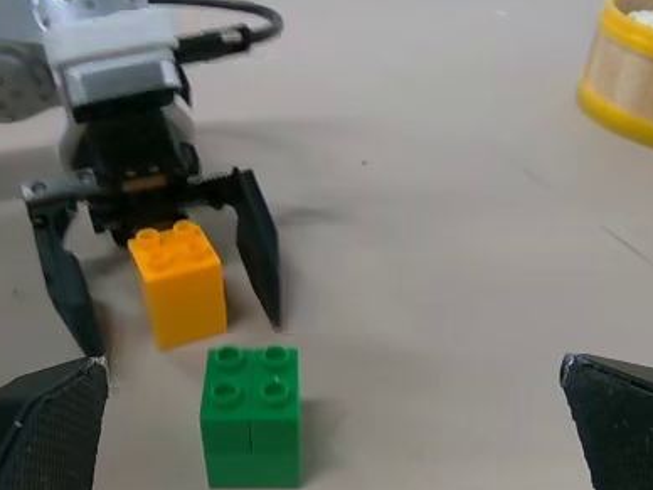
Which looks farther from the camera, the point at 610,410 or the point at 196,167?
the point at 196,167

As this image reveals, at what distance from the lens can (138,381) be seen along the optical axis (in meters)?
0.245

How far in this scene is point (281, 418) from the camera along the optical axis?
19.3cm

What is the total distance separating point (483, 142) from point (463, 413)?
8.75 inches

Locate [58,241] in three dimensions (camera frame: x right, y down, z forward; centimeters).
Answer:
(-11.0, -0.2, 26.5)

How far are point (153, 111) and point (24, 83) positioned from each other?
0.069 m

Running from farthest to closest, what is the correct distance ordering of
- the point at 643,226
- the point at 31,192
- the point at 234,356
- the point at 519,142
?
the point at 519,142 > the point at 643,226 > the point at 31,192 > the point at 234,356

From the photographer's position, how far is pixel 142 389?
241 mm

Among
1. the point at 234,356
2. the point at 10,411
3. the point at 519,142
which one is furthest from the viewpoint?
the point at 519,142

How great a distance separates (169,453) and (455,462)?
0.097 m

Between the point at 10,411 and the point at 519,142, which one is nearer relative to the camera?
the point at 10,411

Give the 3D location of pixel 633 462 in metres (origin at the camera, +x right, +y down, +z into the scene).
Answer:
(0.039, 0.027, 0.085)

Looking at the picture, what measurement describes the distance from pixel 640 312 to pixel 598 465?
0.220 metres

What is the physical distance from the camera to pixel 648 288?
30.6 cm

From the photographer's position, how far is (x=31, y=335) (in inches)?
10.36

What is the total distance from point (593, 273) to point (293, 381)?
0.570 feet

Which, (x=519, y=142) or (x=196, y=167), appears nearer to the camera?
(x=196, y=167)

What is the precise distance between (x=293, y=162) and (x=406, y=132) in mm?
82

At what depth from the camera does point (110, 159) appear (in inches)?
10.61

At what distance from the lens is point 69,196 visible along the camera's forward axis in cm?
27.3

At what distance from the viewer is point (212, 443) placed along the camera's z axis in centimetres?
19.7

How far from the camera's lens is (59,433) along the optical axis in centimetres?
7.7

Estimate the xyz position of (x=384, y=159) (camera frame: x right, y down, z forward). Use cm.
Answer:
(3.3, -4.9, 39.6)
